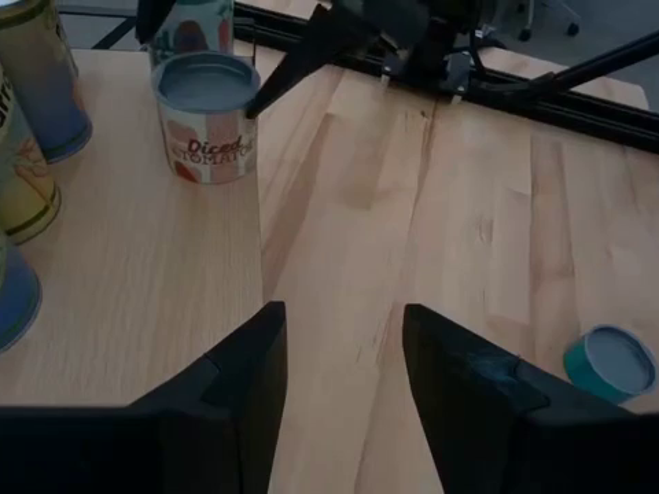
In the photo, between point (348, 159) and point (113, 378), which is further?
point (348, 159)

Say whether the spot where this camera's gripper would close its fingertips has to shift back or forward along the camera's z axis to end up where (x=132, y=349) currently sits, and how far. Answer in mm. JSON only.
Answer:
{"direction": "forward", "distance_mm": 107}

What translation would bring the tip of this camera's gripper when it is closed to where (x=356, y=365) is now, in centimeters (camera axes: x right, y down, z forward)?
(1.7, 8.4, 28.0)

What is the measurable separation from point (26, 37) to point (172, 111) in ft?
0.27

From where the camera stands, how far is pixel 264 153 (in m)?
0.54

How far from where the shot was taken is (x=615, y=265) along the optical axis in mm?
511

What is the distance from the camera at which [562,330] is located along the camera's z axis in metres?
0.45

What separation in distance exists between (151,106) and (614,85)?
763 mm

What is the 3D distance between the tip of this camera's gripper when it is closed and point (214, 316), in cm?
14.4

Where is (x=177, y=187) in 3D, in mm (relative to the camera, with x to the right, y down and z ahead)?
(-99, -39, 286)

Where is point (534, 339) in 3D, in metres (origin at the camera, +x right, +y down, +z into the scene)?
(0.198, 0.090, 0.434)

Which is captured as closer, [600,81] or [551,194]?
[551,194]

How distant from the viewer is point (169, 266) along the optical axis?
24.9 cm

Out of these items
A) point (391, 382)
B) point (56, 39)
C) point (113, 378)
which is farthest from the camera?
point (391, 382)

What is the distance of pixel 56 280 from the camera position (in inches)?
9.16

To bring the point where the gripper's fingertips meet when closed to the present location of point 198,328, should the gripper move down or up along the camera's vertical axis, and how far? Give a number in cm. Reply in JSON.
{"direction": "down", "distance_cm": 2.3}

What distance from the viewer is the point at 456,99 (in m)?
0.66

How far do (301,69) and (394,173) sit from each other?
32.2cm

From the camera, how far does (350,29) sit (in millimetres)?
224

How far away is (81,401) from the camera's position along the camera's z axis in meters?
0.20

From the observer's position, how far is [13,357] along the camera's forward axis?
0.20 metres

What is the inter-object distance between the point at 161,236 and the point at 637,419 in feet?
0.83

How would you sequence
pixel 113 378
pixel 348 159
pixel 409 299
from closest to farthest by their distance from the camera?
pixel 113 378 < pixel 409 299 < pixel 348 159

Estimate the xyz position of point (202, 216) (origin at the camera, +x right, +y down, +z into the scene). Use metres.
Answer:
(-0.079, -0.019, 0.275)

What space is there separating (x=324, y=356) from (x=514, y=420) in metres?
0.34

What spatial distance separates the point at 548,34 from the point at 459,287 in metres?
2.93

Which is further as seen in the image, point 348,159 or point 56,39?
point 348,159
